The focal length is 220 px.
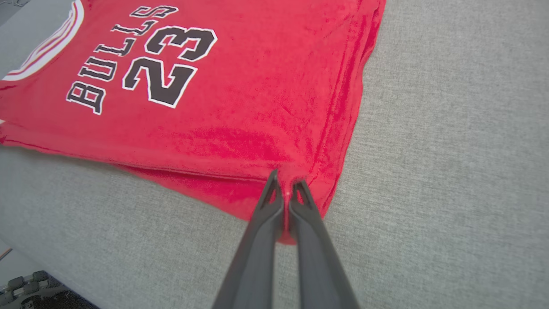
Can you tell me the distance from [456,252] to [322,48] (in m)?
0.175

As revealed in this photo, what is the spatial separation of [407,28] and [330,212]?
17.6 cm

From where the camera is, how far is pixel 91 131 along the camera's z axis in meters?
0.207

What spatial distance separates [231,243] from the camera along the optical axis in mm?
152

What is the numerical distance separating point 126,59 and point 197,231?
0.202 m

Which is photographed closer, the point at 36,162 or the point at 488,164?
the point at 488,164

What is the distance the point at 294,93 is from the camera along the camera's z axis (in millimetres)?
175

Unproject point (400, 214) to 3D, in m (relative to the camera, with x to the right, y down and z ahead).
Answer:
(0.079, 0.037, 0.135)

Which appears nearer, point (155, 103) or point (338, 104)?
point (338, 104)

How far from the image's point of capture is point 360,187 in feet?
0.475

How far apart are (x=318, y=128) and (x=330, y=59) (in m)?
0.066

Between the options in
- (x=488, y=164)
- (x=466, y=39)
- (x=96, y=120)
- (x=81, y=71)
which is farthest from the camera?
(x=81, y=71)

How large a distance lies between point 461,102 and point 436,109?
0.019 m

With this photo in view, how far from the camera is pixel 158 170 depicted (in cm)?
17.9

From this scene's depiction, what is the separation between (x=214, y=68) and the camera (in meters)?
0.201

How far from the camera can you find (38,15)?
36.5cm

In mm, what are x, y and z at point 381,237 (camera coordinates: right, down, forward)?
(66, 51, 133)

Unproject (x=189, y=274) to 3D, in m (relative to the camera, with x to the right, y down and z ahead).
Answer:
(-0.059, 0.084, 0.152)

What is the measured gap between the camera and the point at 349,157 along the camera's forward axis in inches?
6.02

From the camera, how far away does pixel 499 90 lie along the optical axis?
0.496 ft

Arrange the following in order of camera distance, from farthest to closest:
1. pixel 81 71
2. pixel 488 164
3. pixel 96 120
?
pixel 81 71 > pixel 96 120 > pixel 488 164

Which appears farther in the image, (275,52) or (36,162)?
(36,162)

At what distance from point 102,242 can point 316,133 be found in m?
0.192
